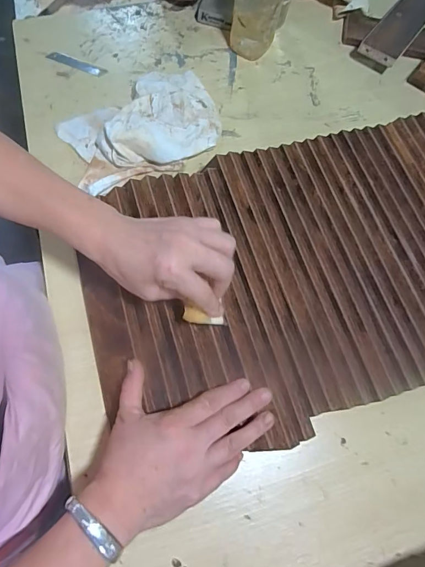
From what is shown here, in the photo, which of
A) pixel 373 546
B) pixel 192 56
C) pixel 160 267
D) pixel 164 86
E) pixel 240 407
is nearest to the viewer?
pixel 160 267

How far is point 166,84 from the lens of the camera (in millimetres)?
515

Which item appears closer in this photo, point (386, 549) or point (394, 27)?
point (386, 549)

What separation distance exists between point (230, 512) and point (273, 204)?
13.18 inches

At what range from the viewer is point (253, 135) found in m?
0.546

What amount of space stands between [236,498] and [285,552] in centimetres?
6.5

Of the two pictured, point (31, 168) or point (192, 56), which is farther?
point (192, 56)

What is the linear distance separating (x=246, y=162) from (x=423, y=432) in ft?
1.211

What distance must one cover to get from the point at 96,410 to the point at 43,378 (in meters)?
0.104

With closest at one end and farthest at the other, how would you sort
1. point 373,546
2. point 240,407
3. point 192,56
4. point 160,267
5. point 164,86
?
point 160,267 → point 240,407 → point 373,546 → point 164,86 → point 192,56

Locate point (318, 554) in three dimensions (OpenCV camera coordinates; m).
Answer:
(0.102, 0.261, 0.421)

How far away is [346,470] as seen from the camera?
0.444 meters

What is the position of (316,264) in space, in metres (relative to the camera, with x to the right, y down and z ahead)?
(0.117, -0.026, 0.439)

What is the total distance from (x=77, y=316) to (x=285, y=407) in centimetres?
25.3

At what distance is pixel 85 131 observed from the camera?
50.9 centimetres

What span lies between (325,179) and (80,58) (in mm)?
428

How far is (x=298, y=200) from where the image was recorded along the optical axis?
45.9cm

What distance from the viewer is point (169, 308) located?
0.408 meters

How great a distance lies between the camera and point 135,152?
0.482 metres

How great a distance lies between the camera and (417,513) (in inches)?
17.31

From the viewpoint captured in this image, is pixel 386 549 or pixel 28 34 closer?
pixel 386 549

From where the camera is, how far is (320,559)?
1.378 feet

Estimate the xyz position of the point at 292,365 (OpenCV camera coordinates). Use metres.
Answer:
(0.079, 0.079, 0.404)
